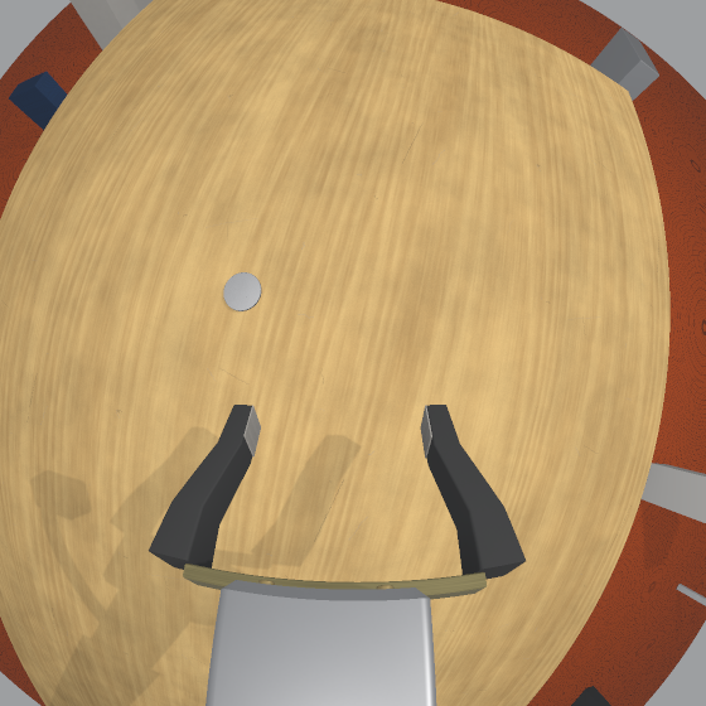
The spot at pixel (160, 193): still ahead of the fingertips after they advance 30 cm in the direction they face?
no
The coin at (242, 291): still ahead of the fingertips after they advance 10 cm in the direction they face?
no
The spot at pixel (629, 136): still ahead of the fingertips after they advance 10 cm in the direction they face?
yes
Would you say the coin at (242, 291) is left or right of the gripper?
left
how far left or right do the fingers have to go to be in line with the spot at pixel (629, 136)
333 mm to the right
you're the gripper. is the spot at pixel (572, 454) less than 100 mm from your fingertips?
no
